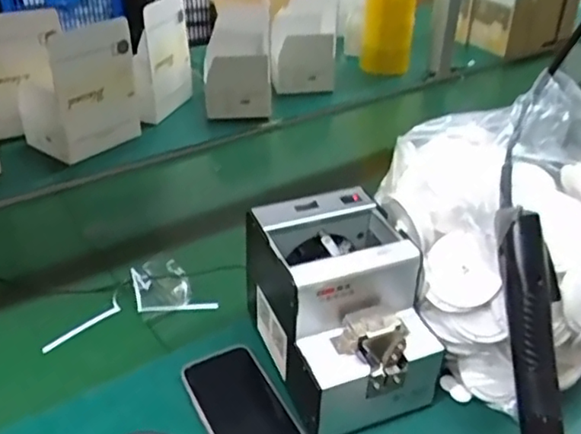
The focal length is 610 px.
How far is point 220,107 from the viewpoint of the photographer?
1083 mm

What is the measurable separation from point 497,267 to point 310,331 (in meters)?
0.17

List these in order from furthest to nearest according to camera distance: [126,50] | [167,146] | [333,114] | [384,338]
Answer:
[333,114], [167,146], [126,50], [384,338]

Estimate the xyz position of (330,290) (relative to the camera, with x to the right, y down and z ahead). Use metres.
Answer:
(0.035, 0.063, 0.523)

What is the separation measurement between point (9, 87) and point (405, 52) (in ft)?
2.52

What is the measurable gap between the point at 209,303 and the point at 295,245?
173 mm

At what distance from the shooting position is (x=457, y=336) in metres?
0.57

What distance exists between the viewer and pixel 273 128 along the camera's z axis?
43.15 inches

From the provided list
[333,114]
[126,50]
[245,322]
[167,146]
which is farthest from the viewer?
[333,114]

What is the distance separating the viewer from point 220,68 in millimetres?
1048

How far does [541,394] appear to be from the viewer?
0.50 metres

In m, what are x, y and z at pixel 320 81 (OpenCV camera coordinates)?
(0.059, -0.267, 1.191)

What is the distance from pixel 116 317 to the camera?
688mm

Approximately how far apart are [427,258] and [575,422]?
0.659ft

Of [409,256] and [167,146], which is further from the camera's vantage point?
[167,146]

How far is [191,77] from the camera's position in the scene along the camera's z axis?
1.15 meters

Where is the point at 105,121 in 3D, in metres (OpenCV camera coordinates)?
(-0.293, -0.151, 0.961)

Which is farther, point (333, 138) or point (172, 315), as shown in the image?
point (333, 138)

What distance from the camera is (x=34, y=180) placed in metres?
0.96

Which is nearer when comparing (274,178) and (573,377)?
(573,377)

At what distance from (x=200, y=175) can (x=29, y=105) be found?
0.977ft

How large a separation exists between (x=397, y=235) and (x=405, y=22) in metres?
0.81

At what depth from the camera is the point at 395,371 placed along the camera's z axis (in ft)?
1.73
